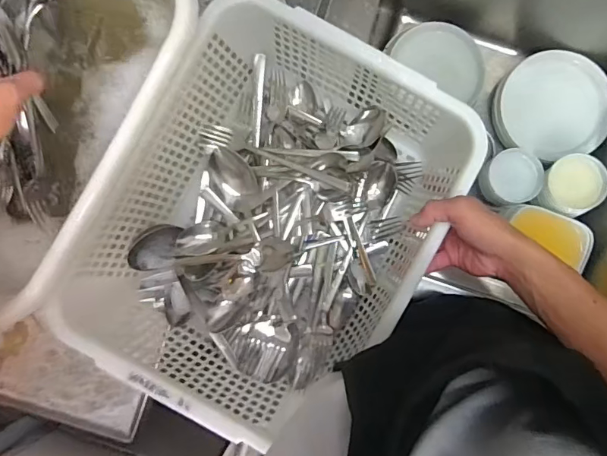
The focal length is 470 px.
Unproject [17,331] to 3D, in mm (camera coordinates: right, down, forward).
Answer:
(-371, 134, 673)

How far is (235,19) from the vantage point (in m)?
0.52

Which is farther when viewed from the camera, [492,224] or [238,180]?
[238,180]

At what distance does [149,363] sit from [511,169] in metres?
0.69

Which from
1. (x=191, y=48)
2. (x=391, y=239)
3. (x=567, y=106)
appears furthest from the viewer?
(x=567, y=106)

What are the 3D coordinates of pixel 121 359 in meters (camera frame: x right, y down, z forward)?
(-0.189, 0.139, 0.532)

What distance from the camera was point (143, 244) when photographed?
0.61 metres

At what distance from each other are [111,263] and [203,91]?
9.06 inches

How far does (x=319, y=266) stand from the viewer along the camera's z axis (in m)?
0.61

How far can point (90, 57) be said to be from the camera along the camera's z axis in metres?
0.55

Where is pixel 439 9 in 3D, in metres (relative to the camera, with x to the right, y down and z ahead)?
(0.283, -0.453, 0.925)

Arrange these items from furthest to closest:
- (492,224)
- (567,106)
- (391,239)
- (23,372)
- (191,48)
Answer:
1. (567,106)
2. (23,372)
3. (391,239)
4. (191,48)
5. (492,224)

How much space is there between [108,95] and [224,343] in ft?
1.03

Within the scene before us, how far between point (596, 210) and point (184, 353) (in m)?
0.74

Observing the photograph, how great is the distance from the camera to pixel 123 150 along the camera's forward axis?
48.8 centimetres

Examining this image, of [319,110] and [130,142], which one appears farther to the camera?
[319,110]

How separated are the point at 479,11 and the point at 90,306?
0.85 meters

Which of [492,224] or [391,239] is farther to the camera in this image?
[391,239]

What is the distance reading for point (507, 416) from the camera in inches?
12.00

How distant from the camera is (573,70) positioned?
0.85 metres

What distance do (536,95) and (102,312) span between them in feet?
2.77

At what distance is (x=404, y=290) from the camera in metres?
0.50

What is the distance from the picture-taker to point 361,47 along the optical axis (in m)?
0.49
